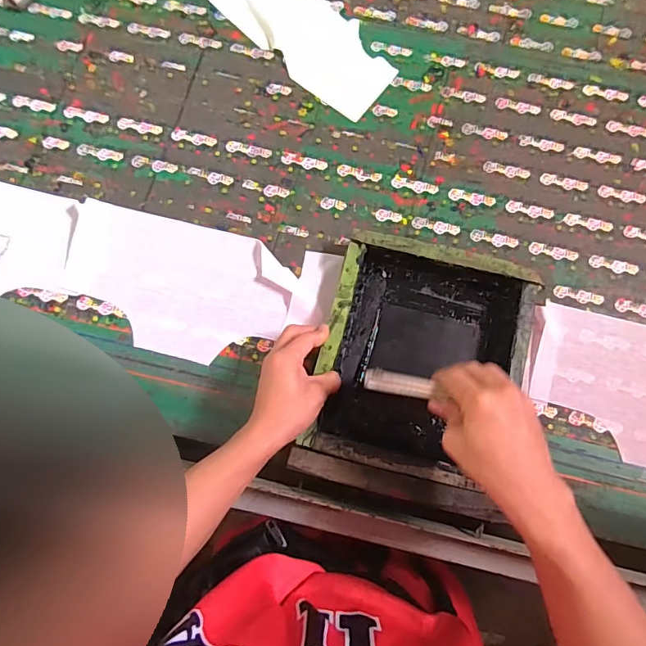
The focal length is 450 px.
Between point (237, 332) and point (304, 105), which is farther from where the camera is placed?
point (304, 105)

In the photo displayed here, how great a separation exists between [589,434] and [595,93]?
1.556ft

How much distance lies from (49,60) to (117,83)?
0.364 feet

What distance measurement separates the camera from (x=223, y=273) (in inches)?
22.98

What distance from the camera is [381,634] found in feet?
1.316

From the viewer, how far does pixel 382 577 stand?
49.6 cm

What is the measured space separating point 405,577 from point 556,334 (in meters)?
0.354

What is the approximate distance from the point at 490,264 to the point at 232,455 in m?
0.354

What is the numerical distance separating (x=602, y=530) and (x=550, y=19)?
0.703 meters

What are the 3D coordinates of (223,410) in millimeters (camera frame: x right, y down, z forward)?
(-116, 103, 538)

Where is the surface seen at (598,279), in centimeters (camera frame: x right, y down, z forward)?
(34.8, -5.5, 55.5)

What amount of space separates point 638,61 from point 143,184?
714 mm

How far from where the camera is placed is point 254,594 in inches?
16.13

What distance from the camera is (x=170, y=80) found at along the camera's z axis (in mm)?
671

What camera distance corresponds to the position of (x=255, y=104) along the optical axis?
65.0 centimetres

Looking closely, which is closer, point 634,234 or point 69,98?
point 634,234

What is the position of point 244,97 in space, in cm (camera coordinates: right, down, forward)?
(-10.8, -31.5, 65.5)

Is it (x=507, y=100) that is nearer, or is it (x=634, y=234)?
(x=634, y=234)

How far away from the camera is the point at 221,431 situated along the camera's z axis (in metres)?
0.535

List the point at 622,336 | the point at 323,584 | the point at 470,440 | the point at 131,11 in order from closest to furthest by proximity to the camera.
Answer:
1. the point at 470,440
2. the point at 323,584
3. the point at 622,336
4. the point at 131,11

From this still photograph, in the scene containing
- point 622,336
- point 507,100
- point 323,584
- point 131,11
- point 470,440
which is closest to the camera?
point 470,440

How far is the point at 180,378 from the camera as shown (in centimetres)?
55.7

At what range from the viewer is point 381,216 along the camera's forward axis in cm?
59.3
